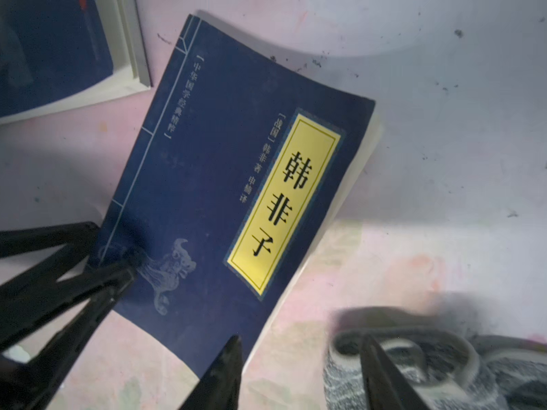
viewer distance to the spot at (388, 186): 6 inches
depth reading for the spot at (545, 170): 5 inches
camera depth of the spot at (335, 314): 6 inches
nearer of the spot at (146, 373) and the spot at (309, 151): The spot at (309, 151)
